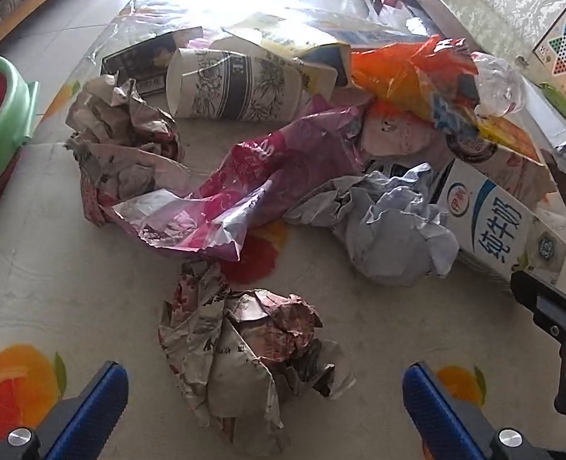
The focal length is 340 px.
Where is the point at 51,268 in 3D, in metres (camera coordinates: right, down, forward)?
(-0.130, 0.018, 0.159)

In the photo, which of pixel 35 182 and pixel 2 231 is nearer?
pixel 2 231

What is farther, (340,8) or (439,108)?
(340,8)

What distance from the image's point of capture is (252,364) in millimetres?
110

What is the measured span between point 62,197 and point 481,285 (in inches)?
11.30

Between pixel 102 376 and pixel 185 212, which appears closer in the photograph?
pixel 102 376

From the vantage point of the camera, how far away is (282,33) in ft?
0.700

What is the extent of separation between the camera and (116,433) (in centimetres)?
12.6

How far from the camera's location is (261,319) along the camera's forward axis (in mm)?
120

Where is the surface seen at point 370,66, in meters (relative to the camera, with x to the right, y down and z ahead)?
(0.060, -0.114, 0.212)

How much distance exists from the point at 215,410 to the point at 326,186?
0.416 ft

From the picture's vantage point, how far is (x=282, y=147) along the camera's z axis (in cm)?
17.8

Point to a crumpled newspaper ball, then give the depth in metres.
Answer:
(249, 348), 0.115 metres

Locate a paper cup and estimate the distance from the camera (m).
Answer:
(233, 87), 0.209 m

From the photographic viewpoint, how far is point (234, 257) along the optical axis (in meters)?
0.132

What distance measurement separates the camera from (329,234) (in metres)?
0.204

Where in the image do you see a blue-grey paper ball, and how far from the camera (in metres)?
(394, 231), 0.149 metres

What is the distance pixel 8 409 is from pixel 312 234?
7.92 inches

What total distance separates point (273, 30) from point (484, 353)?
10.46 inches

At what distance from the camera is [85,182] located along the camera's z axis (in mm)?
159

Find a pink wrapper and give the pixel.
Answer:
[261,181]

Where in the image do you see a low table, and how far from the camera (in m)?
(55,298), 0.152 m
